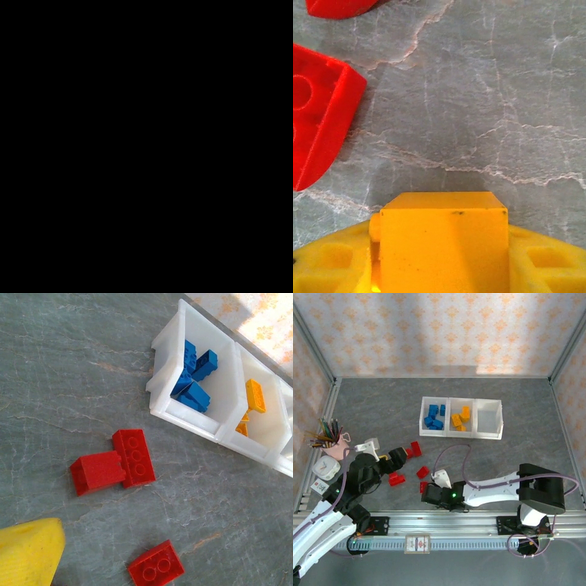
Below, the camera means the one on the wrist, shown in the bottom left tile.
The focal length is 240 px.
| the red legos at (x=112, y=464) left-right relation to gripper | left |
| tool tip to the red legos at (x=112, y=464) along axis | 13 centimeters |
